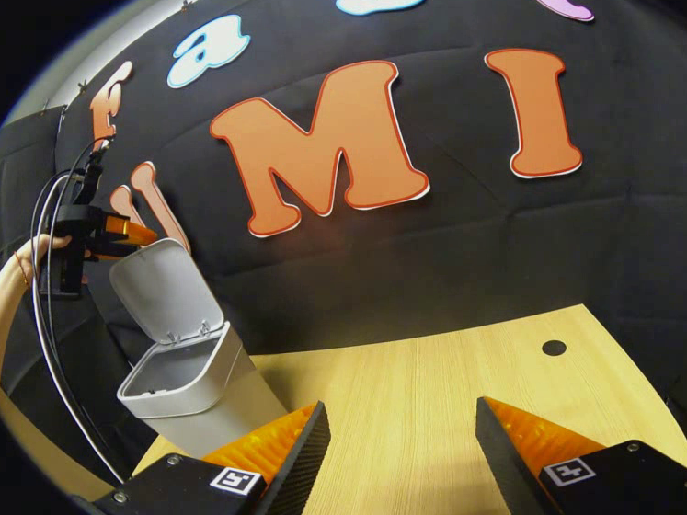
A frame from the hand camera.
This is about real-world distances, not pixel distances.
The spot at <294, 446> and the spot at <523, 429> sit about 9.4 centimetres from each other.
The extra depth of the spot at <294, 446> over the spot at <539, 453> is 3.0 centimetres.
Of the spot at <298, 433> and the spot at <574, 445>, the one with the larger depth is the spot at <298, 433>.
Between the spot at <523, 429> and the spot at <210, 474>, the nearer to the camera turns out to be the spot at <210, 474>.
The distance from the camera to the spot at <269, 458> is 8.5 centimetres.
